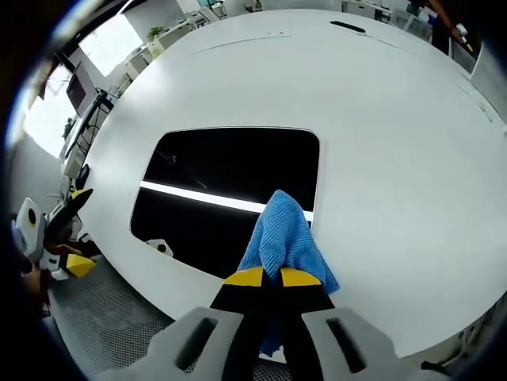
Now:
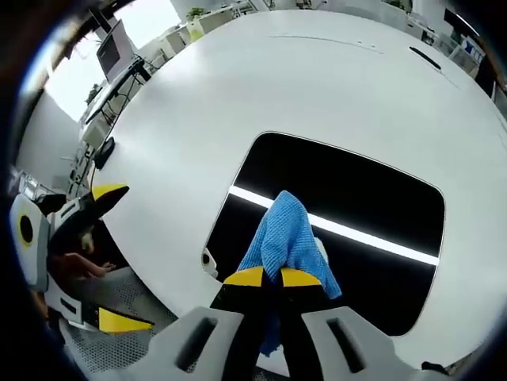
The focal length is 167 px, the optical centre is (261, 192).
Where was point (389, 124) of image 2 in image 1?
[261, 91]
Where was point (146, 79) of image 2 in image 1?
[110, 108]
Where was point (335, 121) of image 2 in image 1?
[210, 107]
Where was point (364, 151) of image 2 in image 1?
[227, 121]
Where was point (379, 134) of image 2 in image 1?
[246, 103]
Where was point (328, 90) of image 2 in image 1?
[214, 85]
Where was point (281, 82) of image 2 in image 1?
[184, 91]
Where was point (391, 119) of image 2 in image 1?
[266, 86]
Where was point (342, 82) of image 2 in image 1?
[229, 73]
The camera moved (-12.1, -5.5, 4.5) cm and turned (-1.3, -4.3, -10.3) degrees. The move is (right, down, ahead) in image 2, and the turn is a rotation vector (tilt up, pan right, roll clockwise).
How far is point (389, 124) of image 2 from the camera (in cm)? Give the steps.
Same point in image 1: (261, 91)
Lens distortion: too large to triangulate
Depth ≈ 15.2 cm
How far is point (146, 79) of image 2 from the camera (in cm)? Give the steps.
Same point in image 1: (110, 108)
Lens distortion: too large to triangulate
Depth ≈ 53.7 cm
